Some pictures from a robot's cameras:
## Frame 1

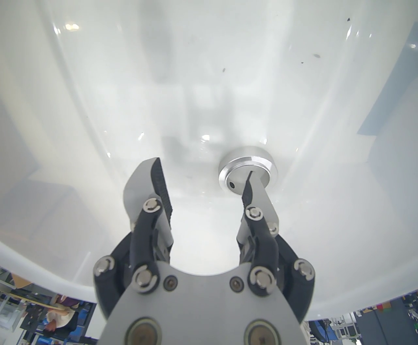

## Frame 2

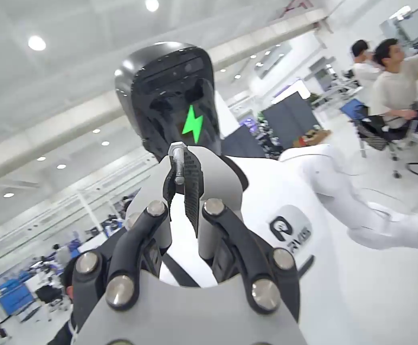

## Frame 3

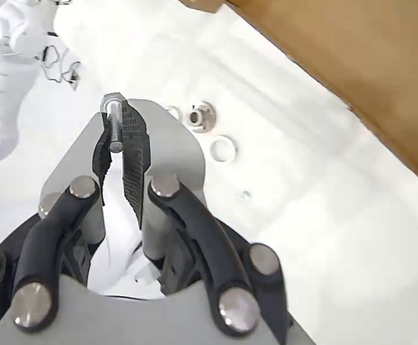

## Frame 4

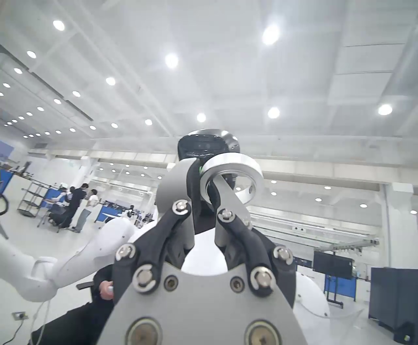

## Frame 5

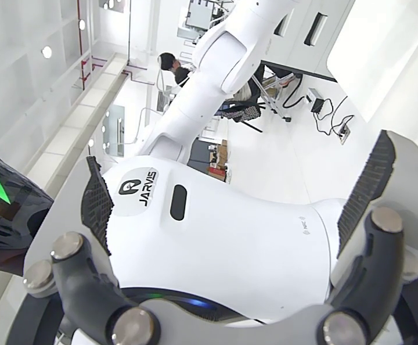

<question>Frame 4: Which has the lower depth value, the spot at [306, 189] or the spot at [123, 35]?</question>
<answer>The spot at [123, 35].</answer>
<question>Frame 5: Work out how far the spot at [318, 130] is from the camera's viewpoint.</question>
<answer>226.6 cm.</answer>
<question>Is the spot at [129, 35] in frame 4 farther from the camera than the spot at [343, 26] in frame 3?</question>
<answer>Yep.</answer>
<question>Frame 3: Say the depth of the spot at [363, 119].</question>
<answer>33.4 cm.</answer>
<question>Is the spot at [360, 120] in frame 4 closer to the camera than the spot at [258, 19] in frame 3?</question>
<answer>Nope.</answer>
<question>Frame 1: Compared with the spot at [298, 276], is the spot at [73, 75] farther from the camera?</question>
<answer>Yep.</answer>
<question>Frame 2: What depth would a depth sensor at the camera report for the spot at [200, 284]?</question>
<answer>27.2 cm.</answer>
